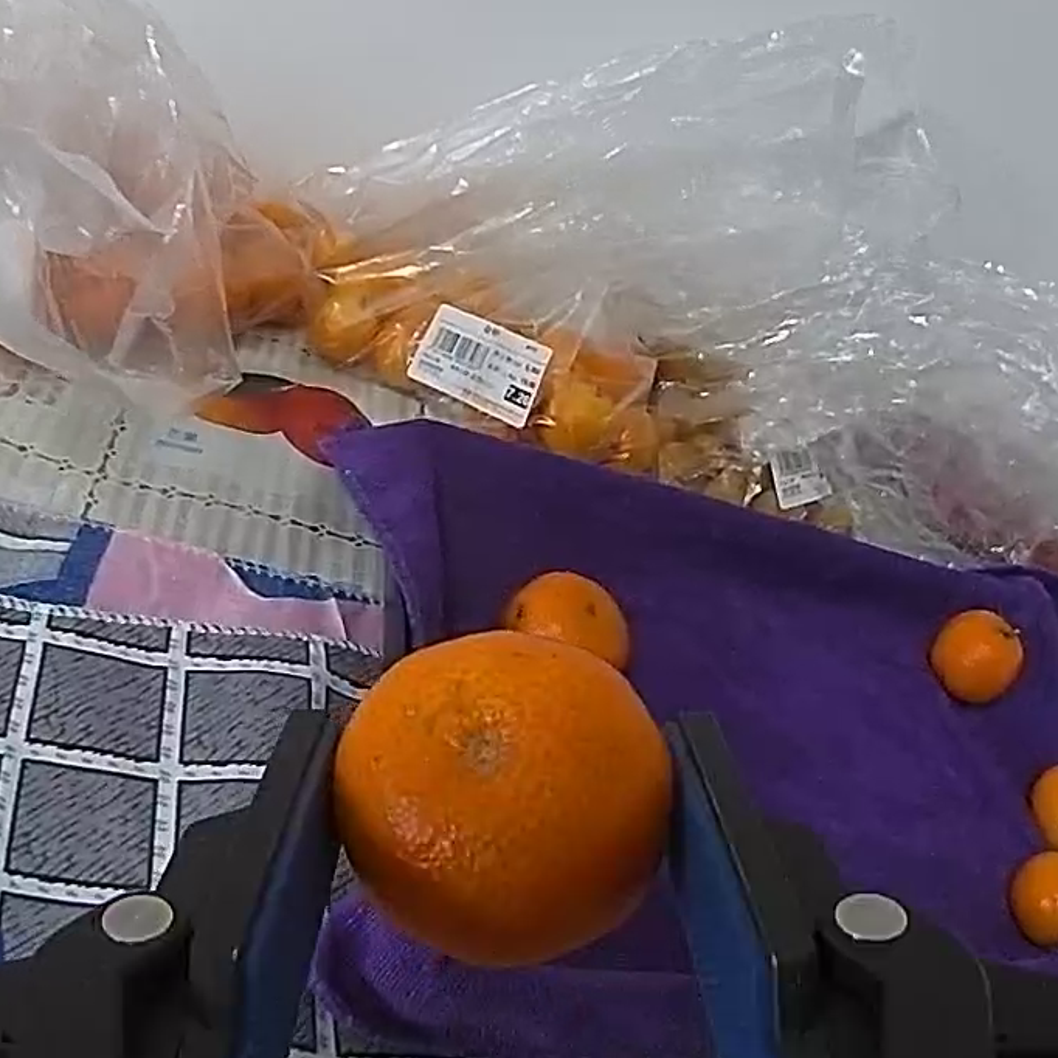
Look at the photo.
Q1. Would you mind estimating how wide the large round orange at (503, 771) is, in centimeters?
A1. ~3.6 cm

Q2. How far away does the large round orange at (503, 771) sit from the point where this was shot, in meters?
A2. ~0.095 m

